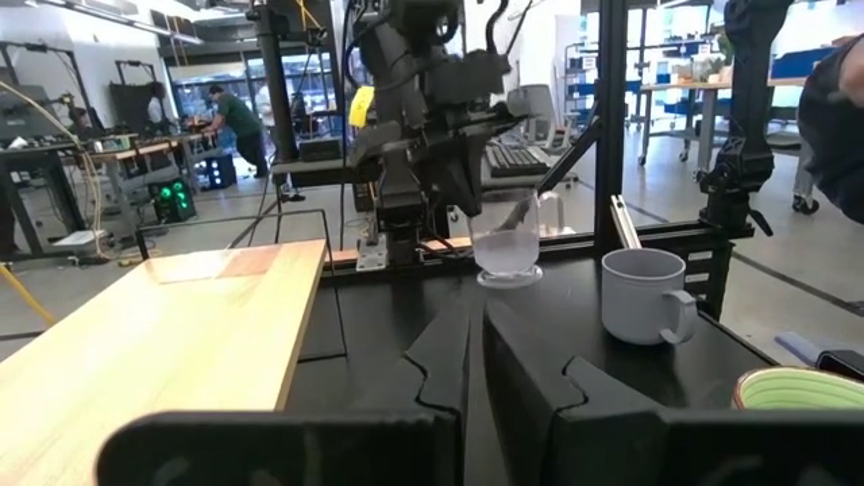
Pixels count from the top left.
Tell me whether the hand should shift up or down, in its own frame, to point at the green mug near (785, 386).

down

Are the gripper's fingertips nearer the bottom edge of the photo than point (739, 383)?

no

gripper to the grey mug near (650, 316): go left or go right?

right

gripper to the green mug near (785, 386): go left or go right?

right

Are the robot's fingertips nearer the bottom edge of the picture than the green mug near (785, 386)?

no

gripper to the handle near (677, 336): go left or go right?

right

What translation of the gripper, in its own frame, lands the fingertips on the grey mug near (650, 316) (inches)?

8.6 in to the right, 6.8 in down and 12.5 in forward

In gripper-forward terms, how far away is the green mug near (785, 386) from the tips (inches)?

5.3 in

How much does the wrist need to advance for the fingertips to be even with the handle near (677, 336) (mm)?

299 mm

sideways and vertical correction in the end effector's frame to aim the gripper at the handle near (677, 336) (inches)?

9.5 in to the right and 7.4 in down

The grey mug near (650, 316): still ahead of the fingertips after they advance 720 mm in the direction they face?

no

